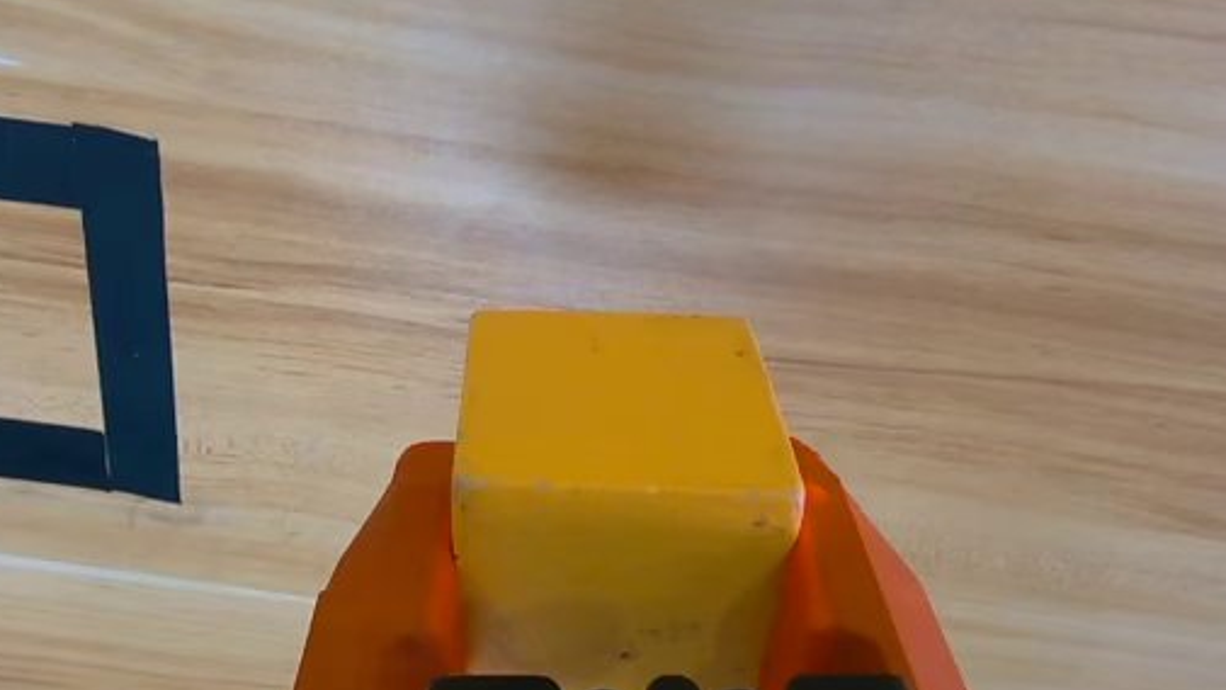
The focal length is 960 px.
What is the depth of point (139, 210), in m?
0.226
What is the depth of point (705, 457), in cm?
12.4
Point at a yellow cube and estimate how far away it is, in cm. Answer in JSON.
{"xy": [622, 448], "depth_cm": 12.4}
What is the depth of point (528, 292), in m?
0.232
